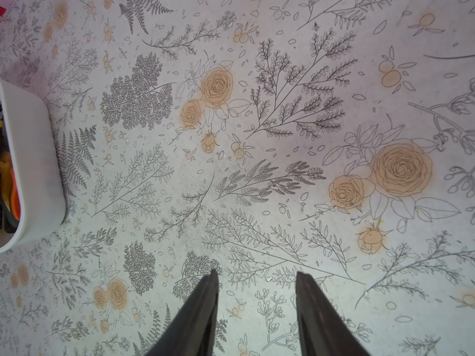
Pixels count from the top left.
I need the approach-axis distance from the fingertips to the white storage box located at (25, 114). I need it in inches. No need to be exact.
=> Approximately 10 in.
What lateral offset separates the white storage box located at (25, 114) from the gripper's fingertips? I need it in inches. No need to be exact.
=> 14 in to the left.
